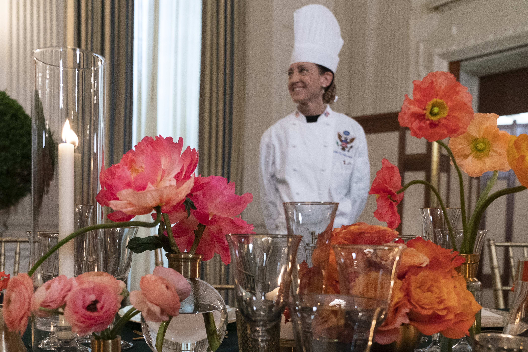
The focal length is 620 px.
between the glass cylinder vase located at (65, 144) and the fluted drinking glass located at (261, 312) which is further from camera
glass cylinder vase
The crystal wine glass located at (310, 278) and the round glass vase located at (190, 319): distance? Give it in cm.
14.9
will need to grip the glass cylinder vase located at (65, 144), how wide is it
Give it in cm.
8.3
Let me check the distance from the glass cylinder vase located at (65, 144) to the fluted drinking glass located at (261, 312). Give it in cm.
29.4
